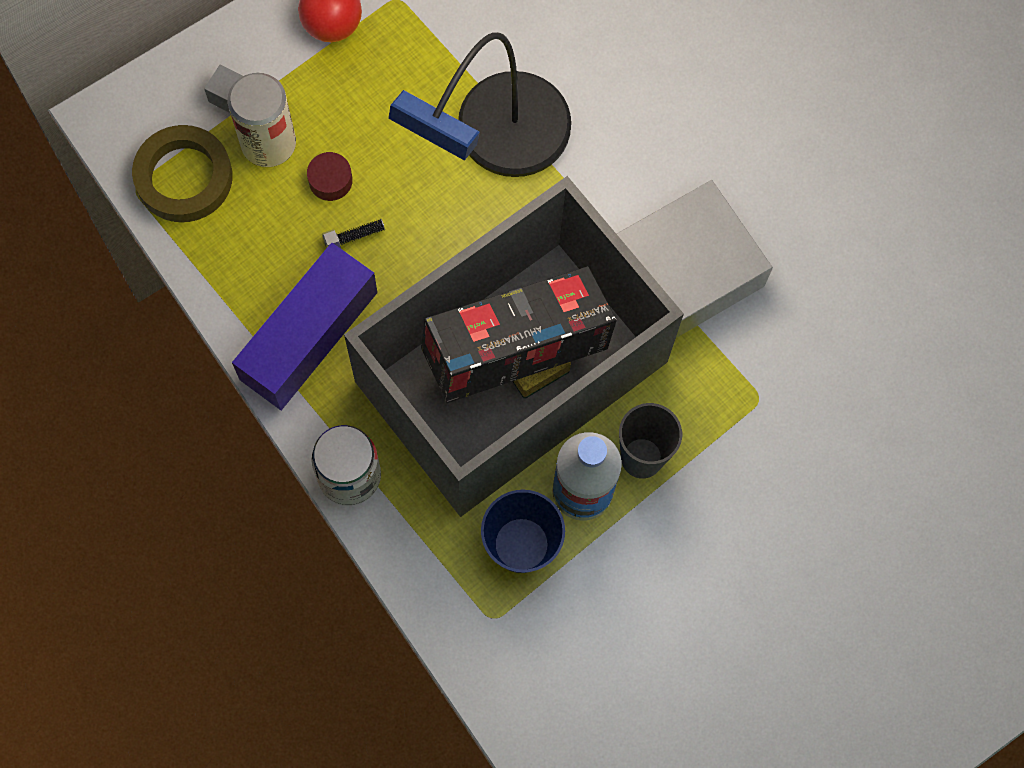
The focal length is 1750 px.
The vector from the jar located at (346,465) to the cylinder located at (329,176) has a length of 0.38 meters.
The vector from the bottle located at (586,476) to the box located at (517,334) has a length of 0.17 meters.
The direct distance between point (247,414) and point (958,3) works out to 1.32 meters.
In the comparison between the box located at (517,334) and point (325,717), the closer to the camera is the box located at (517,334).
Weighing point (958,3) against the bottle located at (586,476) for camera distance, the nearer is the bottle located at (586,476).
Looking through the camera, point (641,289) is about 1.89 meters away.
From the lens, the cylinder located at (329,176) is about 2.05 meters away.
